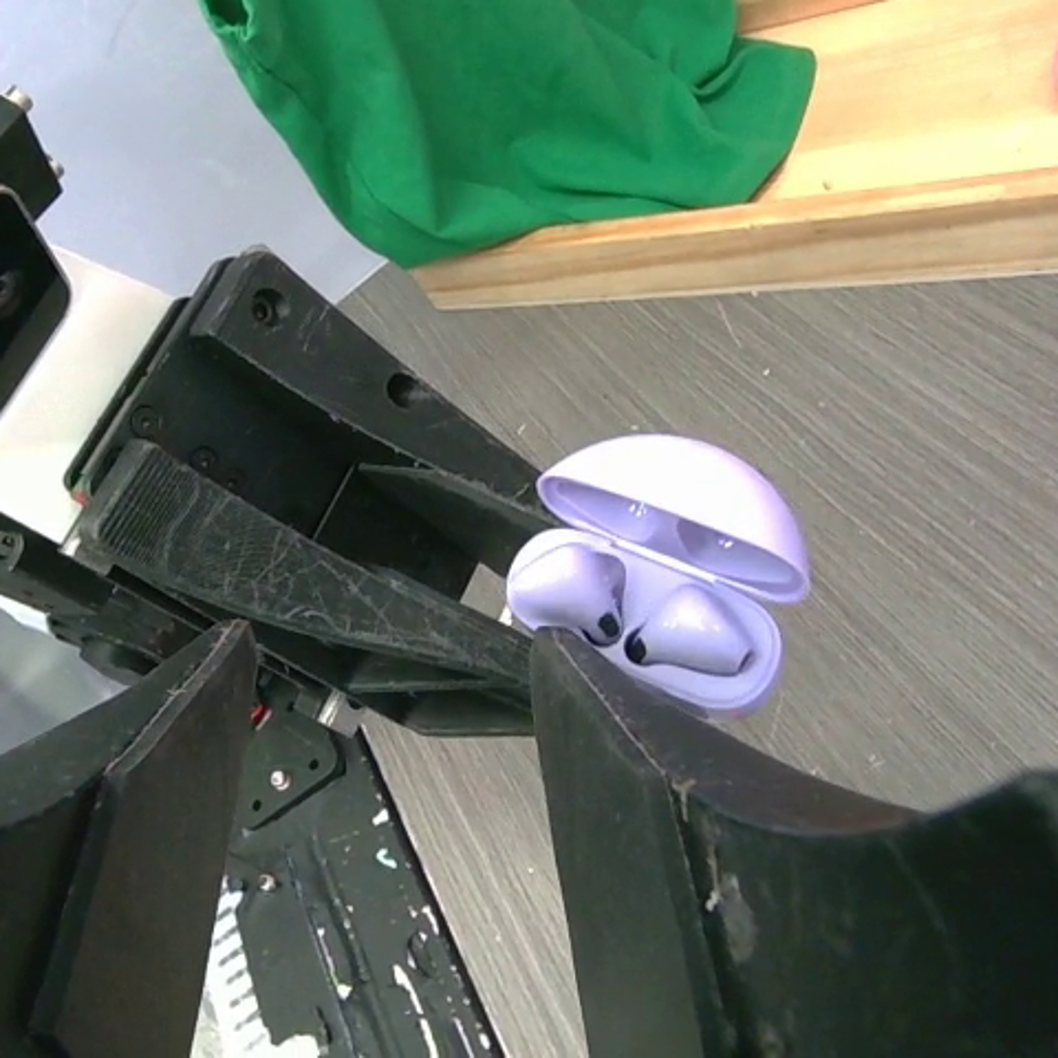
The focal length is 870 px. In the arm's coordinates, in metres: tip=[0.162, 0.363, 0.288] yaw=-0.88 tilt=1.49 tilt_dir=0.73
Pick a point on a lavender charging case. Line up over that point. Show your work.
Lavender charging case: at (675, 508)
Spot straight below the gripper: (709, 925)
Gap right in the image ≈ 0.051 m (as if seen from straight overhead; perspective puts the point's pixel left of the landing spot)
Gap up in the image ≈ 0.011 m
Image right, in the arm's axes = (cos(yaw), sin(yaw)) = (cos(-0.88), sin(-0.88)) = (0.637, -0.771)
Image up, in the arm's axes = (-sin(yaw), cos(yaw)) = (0.771, 0.637)
Move = gap right * image right + gap up * image up = 0.051 * (0.637, -0.771) + 0.011 * (0.771, 0.637) = (0.041, -0.032) m
Goal = tip + move = (0.162, 0.363) + (0.041, -0.032) = (0.203, 0.331) m
Length of the move = sqrt(0.041^2 + (-0.032)^2) = 0.052 m
Lined up to begin with (within 0.02 m)? 0.052 >= 0.02, so no
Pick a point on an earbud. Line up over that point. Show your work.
Earbud: at (695, 633)
Spot straight below the gripper: (709, 925)
Gap right in the image ≈ 0.049 m
Gap up in the image ≈ -0.004 m
Image right, in the arm's axes = (cos(yaw), sin(yaw)) = (cos(-0.88), sin(-0.88)) = (0.637, -0.771)
Image up, in the arm's axes = (-sin(yaw), cos(yaw)) = (0.771, 0.637)
Move = gap right * image right + gap up * image up = 0.049 * (0.637, -0.771) + (-0.004) * (0.771, 0.637) = (0.028, -0.040) m
Goal = tip + move = (0.162, 0.363) + (0.028, -0.040) = (0.190, 0.323) m
Length of the move = sqrt(0.028^2 + (-0.040)^2) = 0.049 m
Lined up to begin with (within 0.02 m)? 0.049 >= 0.02, so no
